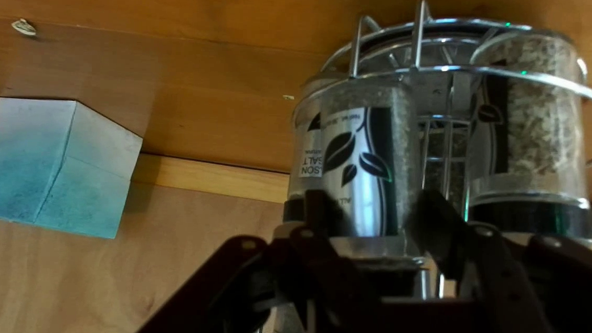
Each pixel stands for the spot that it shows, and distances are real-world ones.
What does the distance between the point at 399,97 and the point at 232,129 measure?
263 mm

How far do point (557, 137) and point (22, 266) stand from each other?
2.047 feet

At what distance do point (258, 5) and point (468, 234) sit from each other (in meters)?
0.150

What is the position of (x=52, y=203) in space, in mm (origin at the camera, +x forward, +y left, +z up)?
(393, 245, -37)

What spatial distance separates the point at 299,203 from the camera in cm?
17.2

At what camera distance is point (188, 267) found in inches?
20.14

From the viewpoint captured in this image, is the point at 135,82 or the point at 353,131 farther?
the point at 135,82

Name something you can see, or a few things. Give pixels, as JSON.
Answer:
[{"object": "round wire rack", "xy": [453, 68]}, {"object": "salt jar", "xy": [302, 149]}, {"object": "clear spice jar", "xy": [362, 154]}]

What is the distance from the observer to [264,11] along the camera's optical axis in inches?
7.98

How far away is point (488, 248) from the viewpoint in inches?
4.38

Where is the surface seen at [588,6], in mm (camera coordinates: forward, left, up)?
(164, -127, 70)

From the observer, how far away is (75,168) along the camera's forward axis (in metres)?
0.414

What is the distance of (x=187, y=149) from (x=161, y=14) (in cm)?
29.7

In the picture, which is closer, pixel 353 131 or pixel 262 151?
pixel 353 131

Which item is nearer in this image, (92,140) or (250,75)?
(250,75)

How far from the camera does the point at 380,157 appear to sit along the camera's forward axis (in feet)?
0.495

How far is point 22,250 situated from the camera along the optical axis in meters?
0.534

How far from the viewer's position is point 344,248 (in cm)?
14.5
